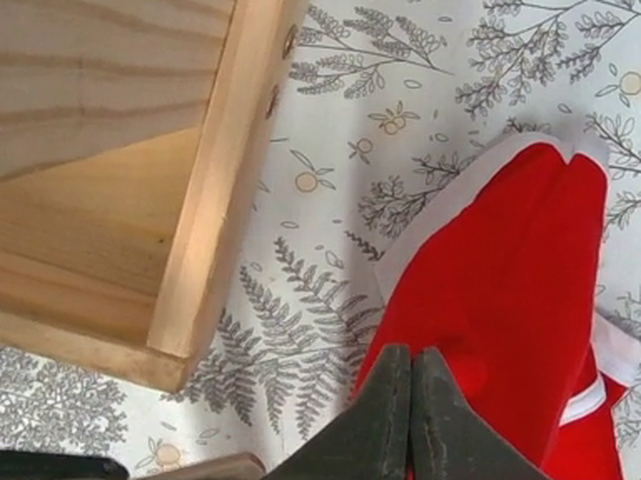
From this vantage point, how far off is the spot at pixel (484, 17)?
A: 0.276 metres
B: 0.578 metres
A

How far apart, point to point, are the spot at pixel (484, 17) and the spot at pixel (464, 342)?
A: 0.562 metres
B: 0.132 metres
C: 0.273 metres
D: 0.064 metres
B

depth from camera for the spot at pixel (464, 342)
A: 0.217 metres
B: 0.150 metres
A

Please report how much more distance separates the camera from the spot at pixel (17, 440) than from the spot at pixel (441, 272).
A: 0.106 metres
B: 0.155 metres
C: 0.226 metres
A

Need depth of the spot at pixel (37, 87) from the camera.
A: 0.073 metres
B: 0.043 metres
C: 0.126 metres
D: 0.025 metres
C

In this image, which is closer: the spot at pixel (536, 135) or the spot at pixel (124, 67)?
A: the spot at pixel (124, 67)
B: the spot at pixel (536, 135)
A

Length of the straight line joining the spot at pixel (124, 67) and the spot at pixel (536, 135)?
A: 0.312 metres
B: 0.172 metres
B

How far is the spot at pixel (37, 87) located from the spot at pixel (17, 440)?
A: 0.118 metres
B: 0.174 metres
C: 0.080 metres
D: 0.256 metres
D

